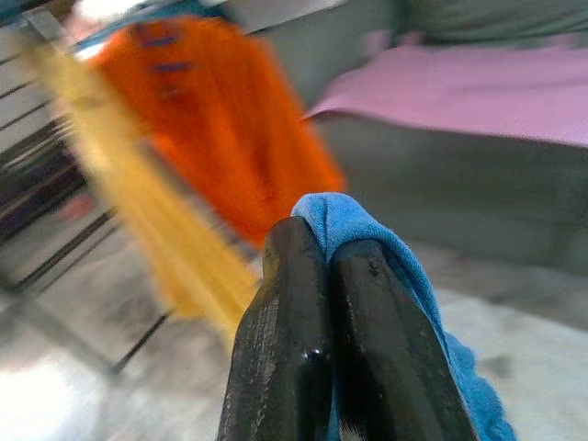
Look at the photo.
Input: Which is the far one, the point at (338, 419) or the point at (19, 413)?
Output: It would be the point at (19, 413).
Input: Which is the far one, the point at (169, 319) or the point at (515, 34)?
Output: It would be the point at (169, 319).
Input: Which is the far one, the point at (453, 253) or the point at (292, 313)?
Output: It would be the point at (453, 253).
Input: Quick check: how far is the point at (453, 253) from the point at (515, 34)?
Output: That's roughly 57.8 centimetres.
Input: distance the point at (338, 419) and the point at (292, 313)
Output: Approximately 2.3 centimetres.
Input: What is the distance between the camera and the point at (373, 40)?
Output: Roughly 98.4 centimetres from the viewpoint.
